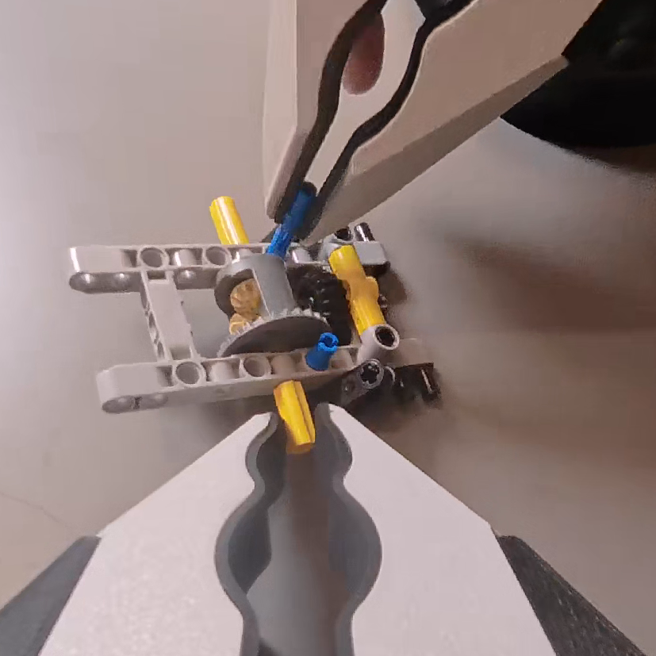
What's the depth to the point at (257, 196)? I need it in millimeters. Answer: I'd estimate 206 mm.
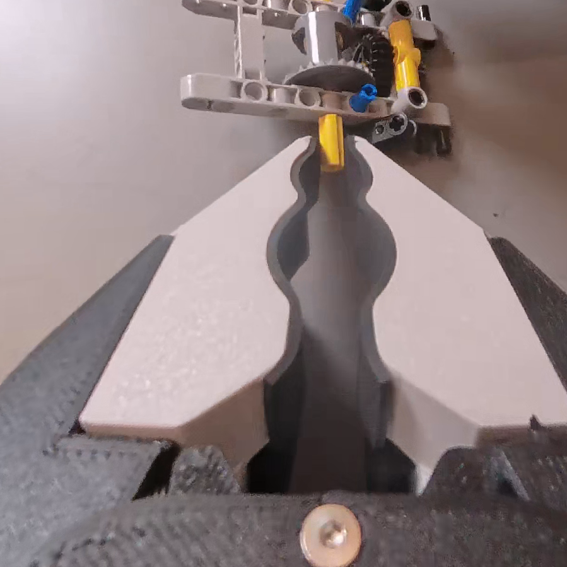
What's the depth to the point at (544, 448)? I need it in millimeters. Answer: I'd estimate 64 mm.
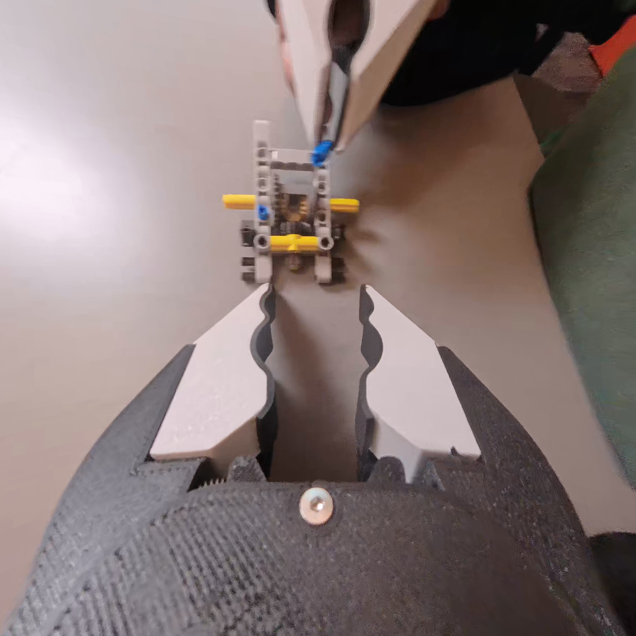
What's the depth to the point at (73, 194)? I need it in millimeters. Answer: I'd estimate 152 mm.
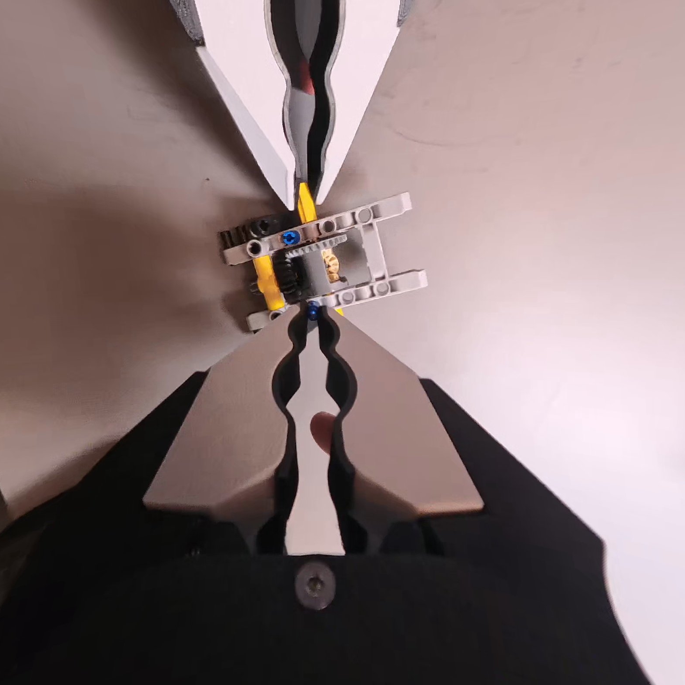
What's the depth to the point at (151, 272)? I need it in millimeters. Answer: I'd estimate 172 mm.
